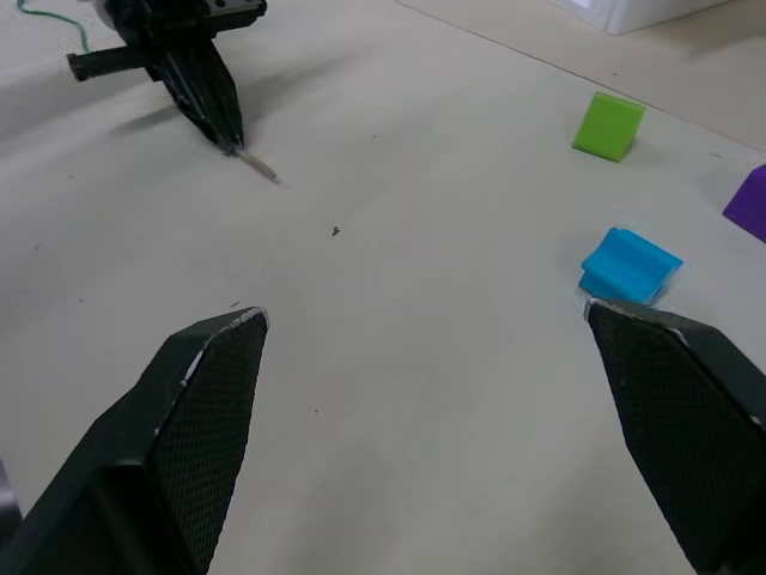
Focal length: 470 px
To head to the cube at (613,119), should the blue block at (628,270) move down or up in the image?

up

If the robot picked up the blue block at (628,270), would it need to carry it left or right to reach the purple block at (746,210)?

right

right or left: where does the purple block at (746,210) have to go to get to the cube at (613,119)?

left

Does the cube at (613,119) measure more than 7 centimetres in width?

no

